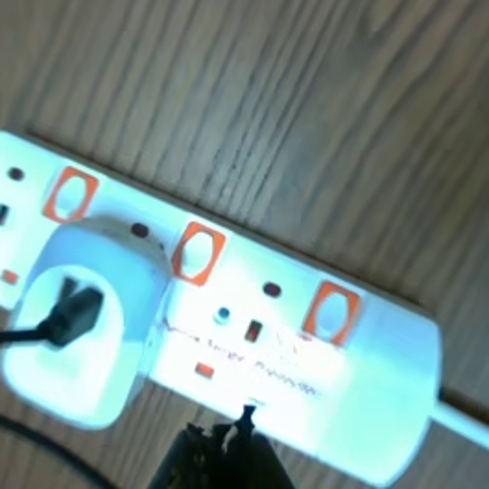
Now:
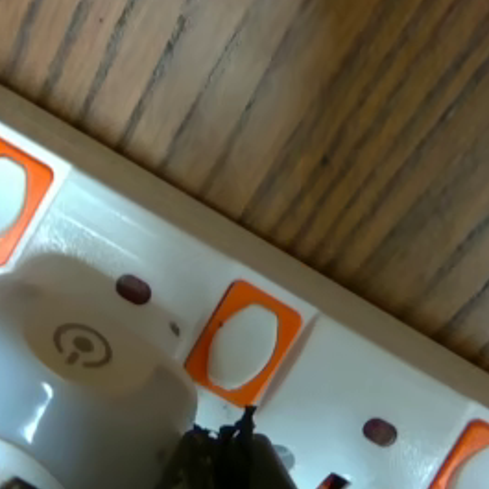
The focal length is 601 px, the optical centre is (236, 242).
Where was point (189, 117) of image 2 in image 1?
[163, 155]
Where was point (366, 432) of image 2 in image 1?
[265, 291]
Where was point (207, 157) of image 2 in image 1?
[175, 174]
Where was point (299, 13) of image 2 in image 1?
[209, 98]
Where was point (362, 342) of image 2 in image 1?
[257, 245]
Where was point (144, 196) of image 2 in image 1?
[143, 189]
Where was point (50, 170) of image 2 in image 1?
[97, 179]
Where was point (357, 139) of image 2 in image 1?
[246, 153]
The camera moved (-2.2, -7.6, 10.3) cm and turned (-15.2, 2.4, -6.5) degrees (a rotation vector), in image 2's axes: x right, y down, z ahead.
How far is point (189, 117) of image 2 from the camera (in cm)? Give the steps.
In image 1: (163, 155)
Lens distortion: small
Corrected for the turn = (163, 155) rotated by (15.2, -2.4, 6.5) degrees = (151, -30)
Disparity in y = -30 - 117 = -147 px
Pixels from centre = -30 - 242 = -272 px
Depth = (focal length * move down - pixels from centre * move ahead) / disparity = (601 * (-7.6) - (-272) * 10.3) / (-147) = (-4567.6 - (-2801.6)) / (-147) = -1766 / (-147) = 12.0 cm
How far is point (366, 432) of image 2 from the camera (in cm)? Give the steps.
In image 1: (265, 291)
Lens distortion: small
Corrected for the turn = (265, 291) rotated by (15.2, -2.4, 6.5) degrees = (243, 132)
Disparity in y = 132 - 432 = -300 px
Pixels from centre = 132 - 242 = -110 px
Depth = (focal length * move down - pixels from centre * move ahead) / disparity = (601 * (-7.6) - (-110) * 10.3) / (-300) = (-4567.6 - (-1133)) / (-300) = -3434.6 / (-300) = 11.4 cm
